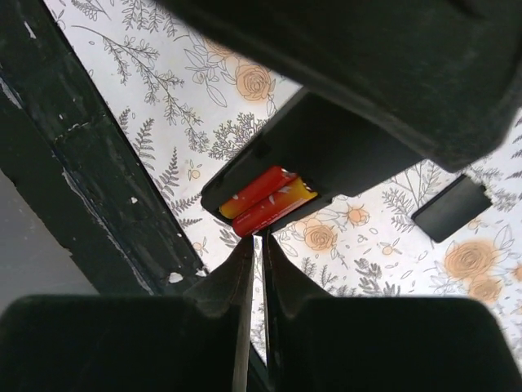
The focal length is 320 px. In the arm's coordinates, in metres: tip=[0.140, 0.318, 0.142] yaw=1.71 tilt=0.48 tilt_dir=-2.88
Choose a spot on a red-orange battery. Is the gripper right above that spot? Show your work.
Red-orange battery: pixel (294, 193)
Going straight down, the gripper lands at: (270, 163)
Error right in the image ≈ 0.014 m
Error up in the image ≈ 0.036 m, after correcting for the viewing angle (in raw pixels, the point is below the landing spot)
Image right, in the arm's axes = (cos(yaw), sin(yaw)) = (cos(1.71), sin(1.71)) = (-0.139, 0.990)
Image up, in the arm's axes = (-sin(yaw), cos(yaw)) = (-0.990, -0.139)
Move = error right × image right + error up × image up = 0.014 × (-0.139, 0.990) + 0.036 × (-0.990, -0.139) = (-0.038, 0.009) m
Goal = tip + move = (0.140, 0.318) + (-0.038, 0.009) = (0.102, 0.327) m
Length of the move = √((-0.038)² + 0.009²) = 0.039 m
Lined up (within 0.02 m)? 0.039 ≥ 0.02, so no
